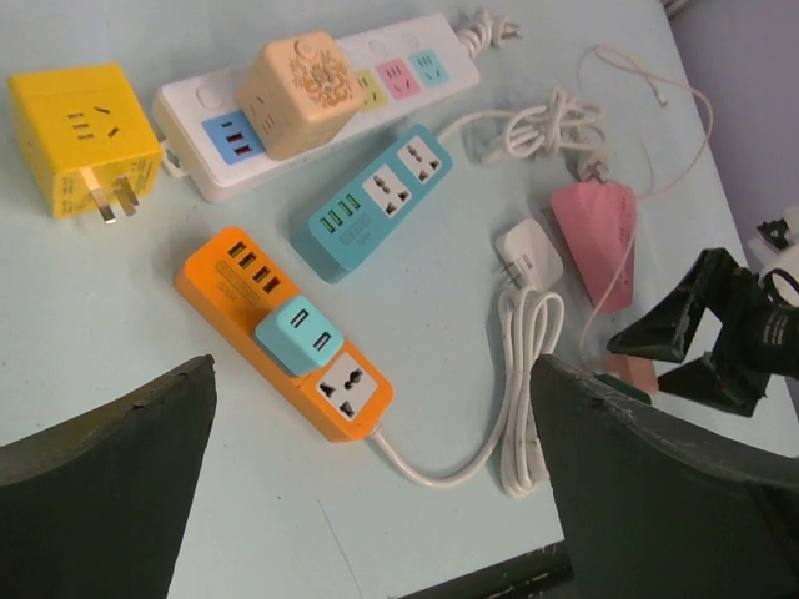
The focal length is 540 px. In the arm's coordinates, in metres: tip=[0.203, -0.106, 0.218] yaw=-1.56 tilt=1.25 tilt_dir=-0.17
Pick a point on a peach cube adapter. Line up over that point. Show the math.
Peach cube adapter: at (308, 87)
Spot straight below the gripper: (203, 432)
Error right in the picture: about 0.023 m
Error up in the picture: about 0.200 m
Picture right, in the arm's axes = (cos(yaw), sin(yaw)) = (cos(-1.56), sin(-1.56)) = (0.011, -1.000)
Picture up, in the arm's axes = (-sin(yaw), cos(yaw)) = (1.000, 0.011)
Move = error right * picture right + error up * picture up = 0.023 * (0.011, -1.000) + 0.200 * (1.000, 0.011) = (0.200, -0.021) m
Goal = tip + move = (0.203, -0.106) + (0.200, -0.021) = (0.403, -0.127) m
Distance to move = sqrt(0.200^2 + (-0.021)^2) = 0.201 m
Lined up to begin with (within 0.02 m)? 0.201 >= 0.02, so no
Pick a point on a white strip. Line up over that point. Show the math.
White strip: at (184, 119)
Spot straight below the gripper: (203, 432)
Error right in the picture: about -0.039 m
Error up in the picture: about 0.192 m
Picture right, in the arm's axes = (cos(yaw), sin(yaw)) = (cos(-1.56), sin(-1.56)) = (0.011, -1.000)
Picture up, in the arm's axes = (-sin(yaw), cos(yaw)) = (1.000, 0.011)
Move = error right * picture right + error up * picture up = -0.039 * (0.011, -1.000) + 0.192 * (1.000, 0.011) = (0.192, 0.041) m
Goal = tip + move = (0.203, -0.106) + (0.192, 0.041) = (0.395, -0.065) m
Distance to move = sqrt(0.192^2 + 0.041^2) = 0.196 m
Lined up to begin with (within 0.02 m)? 0.196 >= 0.02, so no
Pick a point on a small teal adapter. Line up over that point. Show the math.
Small teal adapter: at (300, 335)
Spot straight below the gripper: (203, 432)
Error right in the picture: about 0.032 m
Error up in the picture: about 0.048 m
Picture right, in the arm's axes = (cos(yaw), sin(yaw)) = (cos(-1.56), sin(-1.56)) = (0.011, -1.000)
Picture up, in the arm's axes = (-sin(yaw), cos(yaw)) = (1.000, 0.011)
Move = error right * picture right + error up * picture up = 0.032 * (0.011, -1.000) + 0.048 * (1.000, 0.011) = (0.048, -0.031) m
Goal = tip + move = (0.203, -0.106) + (0.048, -0.031) = (0.251, -0.137) m
Distance to move = sqrt(0.048^2 + (-0.031)^2) = 0.057 m
Lined up to begin with (within 0.02 m)? 0.057 >= 0.02, so no
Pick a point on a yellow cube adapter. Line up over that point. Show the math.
Yellow cube adapter: at (81, 137)
Spot straight below the gripper: (203, 432)
Error right in the picture: about -0.090 m
Error up in the picture: about 0.143 m
Picture right, in the arm's axes = (cos(yaw), sin(yaw)) = (cos(-1.56), sin(-1.56)) = (0.011, -1.000)
Picture up, in the arm's axes = (-sin(yaw), cos(yaw)) = (1.000, 0.011)
Move = error right * picture right + error up * picture up = -0.090 * (0.011, -1.000) + 0.143 * (1.000, 0.011) = (0.142, 0.092) m
Goal = tip + move = (0.203, -0.106) + (0.142, 0.092) = (0.345, -0.014) m
Distance to move = sqrt(0.142^2 + 0.092^2) = 0.169 m
Lined up to begin with (within 0.02 m)? 0.169 >= 0.02, so no
